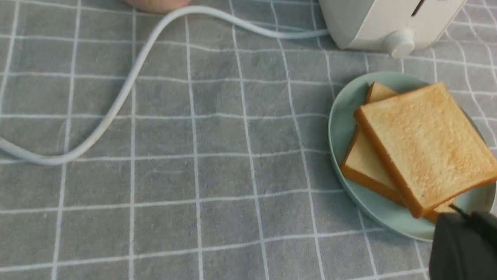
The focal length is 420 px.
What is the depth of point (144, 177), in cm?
32.8
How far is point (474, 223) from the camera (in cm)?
10.6
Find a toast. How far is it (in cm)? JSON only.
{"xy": [425, 142], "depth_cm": 39.1}
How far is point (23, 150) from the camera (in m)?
0.301
